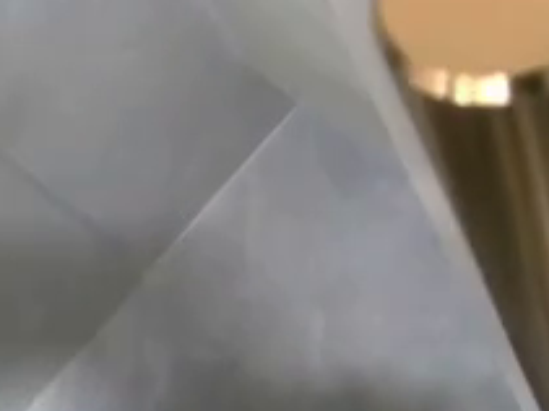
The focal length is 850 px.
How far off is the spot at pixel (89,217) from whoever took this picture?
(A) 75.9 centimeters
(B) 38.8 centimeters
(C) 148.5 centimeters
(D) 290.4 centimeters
(A)
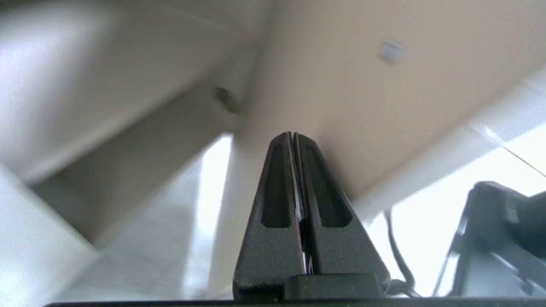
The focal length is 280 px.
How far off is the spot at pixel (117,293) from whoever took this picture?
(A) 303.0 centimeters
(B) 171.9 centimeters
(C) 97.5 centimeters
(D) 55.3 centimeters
(D)
